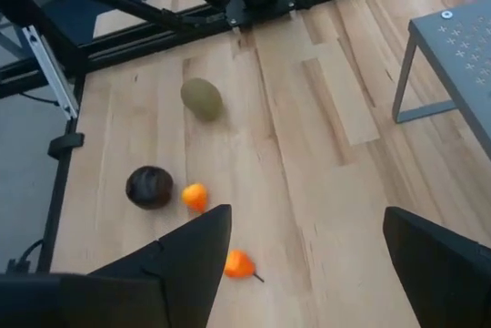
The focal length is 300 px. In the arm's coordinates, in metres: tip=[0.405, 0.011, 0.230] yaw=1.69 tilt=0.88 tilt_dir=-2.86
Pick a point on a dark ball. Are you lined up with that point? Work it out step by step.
Dark ball: at (149, 186)
Spot straight below the gripper: (337, 291)
Gap right in the image ≈ -0.222 m
Gap up in the image ≈ 0.119 m
Image right, in the arm's axes = (cos(yaw), sin(yaw)) = (cos(1.69), sin(1.69)) = (-0.119, 0.993)
Image up, in the arm's axes = (-sin(yaw), cos(yaw)) = (-0.993, -0.119)
Move = gap right * image right + gap up * image up = -0.222 * (-0.119, 0.993) + 0.119 * (-0.993, -0.119) = (-0.092, -0.235) m
New position = tip + move = (0.405, 0.011) + (-0.092, -0.235) = (0.313, -0.224) m
Length of the move = sqrt((-0.092)^2 + (-0.235)^2) = 0.252 m
Lined up (within 0.02 m)? 0.252 >= 0.02, so no
